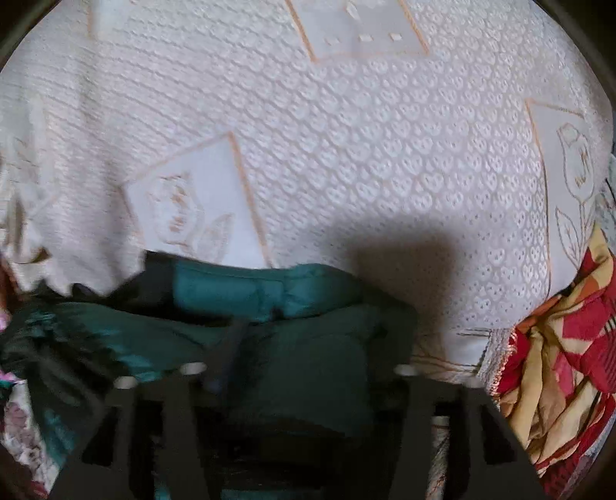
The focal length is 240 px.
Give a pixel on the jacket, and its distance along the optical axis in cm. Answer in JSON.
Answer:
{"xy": [251, 289], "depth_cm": 15.5}

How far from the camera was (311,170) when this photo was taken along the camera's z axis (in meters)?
0.144

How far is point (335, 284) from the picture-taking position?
0.474 ft

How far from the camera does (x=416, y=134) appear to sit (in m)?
0.115

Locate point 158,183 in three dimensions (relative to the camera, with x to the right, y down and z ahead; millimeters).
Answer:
(-104, -57, 142)

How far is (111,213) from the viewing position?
133 millimetres

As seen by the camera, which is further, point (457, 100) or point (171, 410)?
point (457, 100)

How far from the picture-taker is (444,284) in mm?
142

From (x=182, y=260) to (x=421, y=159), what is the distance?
0.597ft

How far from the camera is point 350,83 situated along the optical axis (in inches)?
4.45

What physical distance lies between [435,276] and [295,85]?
0.508 ft

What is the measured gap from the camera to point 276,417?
0.070m

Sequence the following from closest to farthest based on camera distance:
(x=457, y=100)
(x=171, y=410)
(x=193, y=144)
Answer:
(x=171, y=410) → (x=457, y=100) → (x=193, y=144)

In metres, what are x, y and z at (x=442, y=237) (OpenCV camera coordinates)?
(0.091, -0.016, 0.133)

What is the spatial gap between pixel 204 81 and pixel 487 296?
0.245m

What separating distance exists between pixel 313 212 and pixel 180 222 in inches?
3.90

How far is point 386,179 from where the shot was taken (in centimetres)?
13.2
